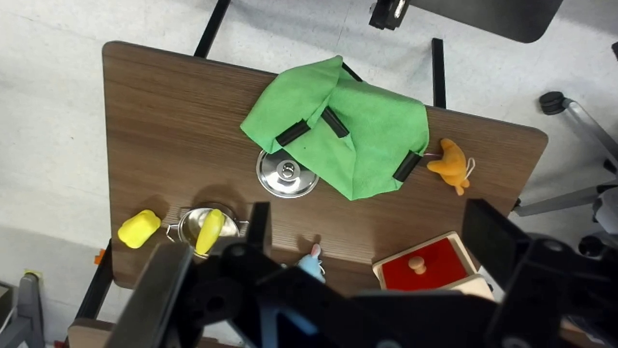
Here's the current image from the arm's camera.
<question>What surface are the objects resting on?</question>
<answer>A brown wood-grain table</answer>
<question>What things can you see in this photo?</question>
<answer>Green cloth, metal lid, small pot, yellow objects, orange plush toy, blue toy, red and wooden box</answer>
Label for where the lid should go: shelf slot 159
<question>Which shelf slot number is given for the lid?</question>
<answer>159</answer>
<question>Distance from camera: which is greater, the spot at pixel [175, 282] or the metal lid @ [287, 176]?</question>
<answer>The metal lid @ [287, 176]</answer>
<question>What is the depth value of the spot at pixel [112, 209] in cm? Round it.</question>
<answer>60cm</answer>
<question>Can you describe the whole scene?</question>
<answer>A robot gripper reaches over a brown table seen from above. On the table are a green cloth with black strips, a shiny lid, a small metal pot with a yellow item in it, a few toys and a box with a red panel. The table stands on a pale floor, with parts of other furniture around it.</answer>
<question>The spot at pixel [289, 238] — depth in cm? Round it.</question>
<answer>59cm</answer>
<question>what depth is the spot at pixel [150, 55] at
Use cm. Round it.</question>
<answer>48cm</answer>
